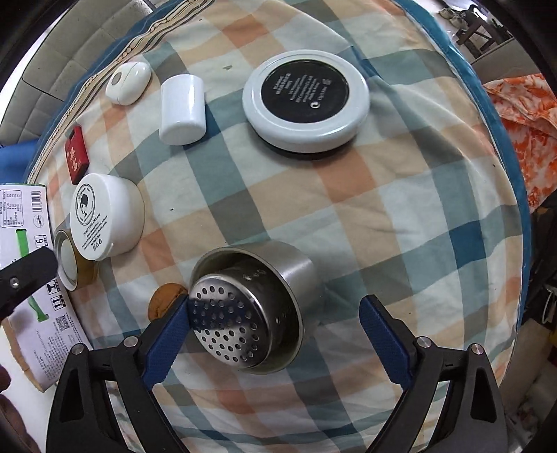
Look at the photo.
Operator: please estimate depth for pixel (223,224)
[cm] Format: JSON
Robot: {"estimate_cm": 13.6}
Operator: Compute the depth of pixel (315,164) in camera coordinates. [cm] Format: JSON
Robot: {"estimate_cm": 12.3}
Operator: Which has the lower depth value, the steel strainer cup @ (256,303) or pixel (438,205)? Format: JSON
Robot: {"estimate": "steel strainer cup @ (256,303)"}
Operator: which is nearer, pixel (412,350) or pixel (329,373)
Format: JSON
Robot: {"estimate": "pixel (412,350)"}
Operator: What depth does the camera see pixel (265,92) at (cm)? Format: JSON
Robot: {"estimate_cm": 10.3}
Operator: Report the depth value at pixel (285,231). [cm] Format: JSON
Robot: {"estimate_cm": 13.1}
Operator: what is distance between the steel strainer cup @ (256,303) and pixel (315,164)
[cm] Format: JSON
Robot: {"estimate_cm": 8.7}
